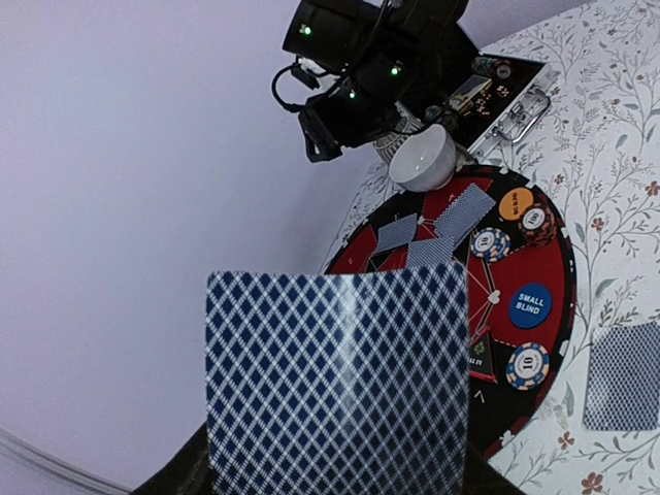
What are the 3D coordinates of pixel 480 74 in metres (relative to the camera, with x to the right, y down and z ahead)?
(0.288, -0.316, 0.567)

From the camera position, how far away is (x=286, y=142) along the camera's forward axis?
69.0 cm

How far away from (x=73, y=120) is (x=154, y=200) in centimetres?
21.8

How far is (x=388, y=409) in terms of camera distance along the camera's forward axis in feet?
0.21

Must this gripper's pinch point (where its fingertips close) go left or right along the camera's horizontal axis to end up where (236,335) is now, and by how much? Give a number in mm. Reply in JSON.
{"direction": "left", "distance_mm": 19}

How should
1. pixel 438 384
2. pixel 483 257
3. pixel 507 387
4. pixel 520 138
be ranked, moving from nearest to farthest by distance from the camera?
pixel 438 384 → pixel 507 387 → pixel 483 257 → pixel 520 138

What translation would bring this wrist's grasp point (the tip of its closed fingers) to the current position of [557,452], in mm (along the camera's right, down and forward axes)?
(189, 120, 117)

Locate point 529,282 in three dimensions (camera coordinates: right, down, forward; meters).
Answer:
(0.212, 0.041, 0.325)

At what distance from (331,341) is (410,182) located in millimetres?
466

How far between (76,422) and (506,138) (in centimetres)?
83.9

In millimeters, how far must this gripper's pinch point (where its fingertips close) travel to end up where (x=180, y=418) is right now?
591

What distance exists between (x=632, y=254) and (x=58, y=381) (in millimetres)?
798

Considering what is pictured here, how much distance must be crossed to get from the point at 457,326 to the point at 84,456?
2.291ft

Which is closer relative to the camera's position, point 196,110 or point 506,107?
point 506,107

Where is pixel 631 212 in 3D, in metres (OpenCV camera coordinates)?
(0.302, -0.030, 0.257)

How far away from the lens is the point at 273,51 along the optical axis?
0.69 meters

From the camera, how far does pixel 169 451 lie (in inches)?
20.82

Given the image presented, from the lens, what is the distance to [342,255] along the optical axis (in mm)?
669

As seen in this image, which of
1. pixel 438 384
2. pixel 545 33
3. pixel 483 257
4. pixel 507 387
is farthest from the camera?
pixel 545 33

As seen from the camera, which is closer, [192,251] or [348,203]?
[192,251]

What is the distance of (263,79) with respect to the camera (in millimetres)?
670

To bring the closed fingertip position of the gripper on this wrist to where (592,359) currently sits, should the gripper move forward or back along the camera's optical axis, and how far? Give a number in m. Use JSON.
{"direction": "forward", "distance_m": 0.136}

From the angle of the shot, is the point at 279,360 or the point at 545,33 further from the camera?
the point at 545,33

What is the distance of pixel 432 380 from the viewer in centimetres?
6.3

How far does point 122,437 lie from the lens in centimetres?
48.8

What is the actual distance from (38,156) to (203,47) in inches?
15.00

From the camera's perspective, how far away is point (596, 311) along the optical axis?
0.25m
